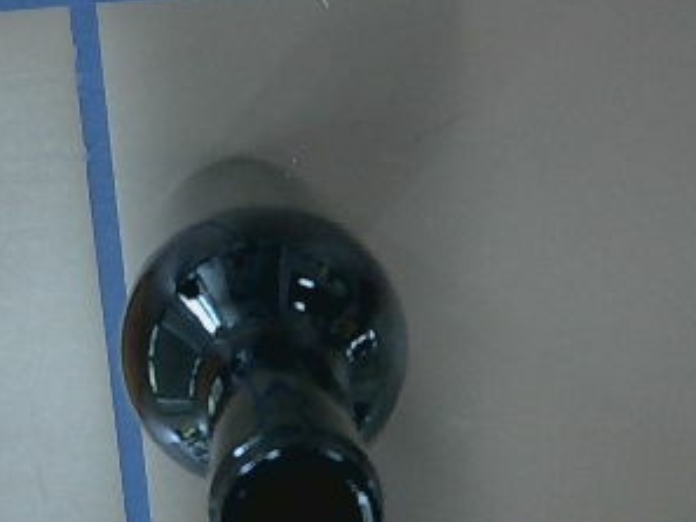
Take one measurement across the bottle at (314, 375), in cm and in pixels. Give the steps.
Real span ~ 6.5 cm
Opposite edges: (178, 458), (403, 323)
Apparent span = sqrt((403 - 178)**2 + (458 - 323)**2) = 262 px
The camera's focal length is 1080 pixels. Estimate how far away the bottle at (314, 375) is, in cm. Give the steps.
Distance from the camera = focal length * real span / apparent span = 1080 * 6.5 / 262 = 26.8 cm
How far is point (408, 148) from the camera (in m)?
0.413
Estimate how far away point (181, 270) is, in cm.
26.6
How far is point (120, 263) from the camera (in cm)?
42.1
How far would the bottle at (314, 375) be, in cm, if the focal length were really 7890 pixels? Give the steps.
Distance from the camera = focal length * real span / apparent span = 7890 * 6.5 / 262 = 195.7 cm
